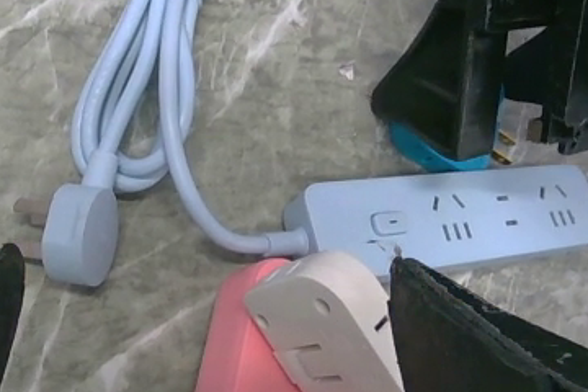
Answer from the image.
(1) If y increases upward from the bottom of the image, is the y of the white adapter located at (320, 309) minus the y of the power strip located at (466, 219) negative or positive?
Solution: Negative.
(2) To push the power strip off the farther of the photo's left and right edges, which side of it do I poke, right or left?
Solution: Right.
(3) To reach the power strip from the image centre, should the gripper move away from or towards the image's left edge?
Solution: Away from.
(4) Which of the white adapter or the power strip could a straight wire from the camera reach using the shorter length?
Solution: The white adapter.
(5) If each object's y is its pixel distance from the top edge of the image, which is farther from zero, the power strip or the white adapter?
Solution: The white adapter.
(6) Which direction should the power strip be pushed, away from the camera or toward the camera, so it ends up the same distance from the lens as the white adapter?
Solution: Toward the camera.
